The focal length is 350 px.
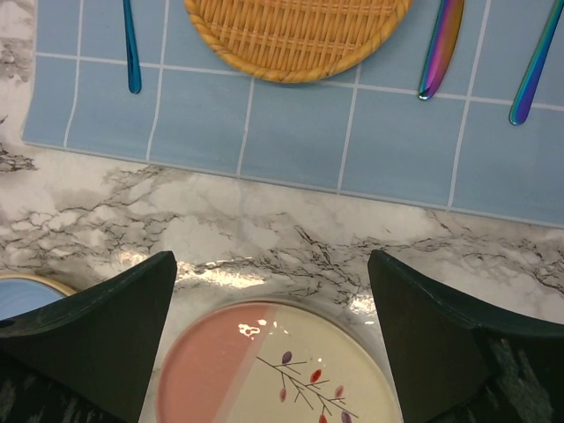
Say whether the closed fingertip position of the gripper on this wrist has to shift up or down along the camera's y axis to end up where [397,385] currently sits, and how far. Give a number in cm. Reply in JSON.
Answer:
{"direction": "down", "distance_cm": 3.8}

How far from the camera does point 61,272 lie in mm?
337

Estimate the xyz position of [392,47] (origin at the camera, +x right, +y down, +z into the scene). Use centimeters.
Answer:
(8.1, -12.4, 25.7)

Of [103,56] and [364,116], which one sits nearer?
[364,116]

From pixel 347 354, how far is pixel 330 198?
123mm

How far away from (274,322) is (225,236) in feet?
0.27

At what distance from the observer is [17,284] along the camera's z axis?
31.8 cm

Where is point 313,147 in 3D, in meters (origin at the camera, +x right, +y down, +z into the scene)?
(0.023, -0.052, 0.275)

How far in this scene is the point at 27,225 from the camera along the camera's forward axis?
33.8 cm

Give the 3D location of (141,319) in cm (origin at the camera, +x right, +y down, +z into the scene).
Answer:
(-4.7, 3.5, 11.4)

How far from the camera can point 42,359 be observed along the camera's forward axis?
0.07m

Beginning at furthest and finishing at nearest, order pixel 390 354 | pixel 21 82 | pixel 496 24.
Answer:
1. pixel 21 82
2. pixel 496 24
3. pixel 390 354

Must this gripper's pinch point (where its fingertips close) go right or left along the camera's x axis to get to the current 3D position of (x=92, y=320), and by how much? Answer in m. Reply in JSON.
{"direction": "left", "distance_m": 0.042}

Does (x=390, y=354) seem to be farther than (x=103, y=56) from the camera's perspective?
No

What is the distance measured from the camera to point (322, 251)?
0.29m

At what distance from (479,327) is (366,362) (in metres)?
0.22

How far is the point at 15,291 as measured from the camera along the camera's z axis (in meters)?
0.32

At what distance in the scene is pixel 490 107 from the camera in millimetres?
249

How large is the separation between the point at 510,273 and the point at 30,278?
1.329ft

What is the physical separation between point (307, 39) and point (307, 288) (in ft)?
0.64

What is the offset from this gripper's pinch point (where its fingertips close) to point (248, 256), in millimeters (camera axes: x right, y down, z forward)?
(-25, 18, 150)

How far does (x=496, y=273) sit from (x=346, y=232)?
0.12 metres

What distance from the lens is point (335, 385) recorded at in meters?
0.28

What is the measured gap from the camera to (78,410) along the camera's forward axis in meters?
0.08

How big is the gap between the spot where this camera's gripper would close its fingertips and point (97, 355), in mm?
76

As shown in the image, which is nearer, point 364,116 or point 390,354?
point 390,354

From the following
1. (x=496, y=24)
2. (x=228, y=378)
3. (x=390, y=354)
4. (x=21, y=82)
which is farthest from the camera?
(x=21, y=82)
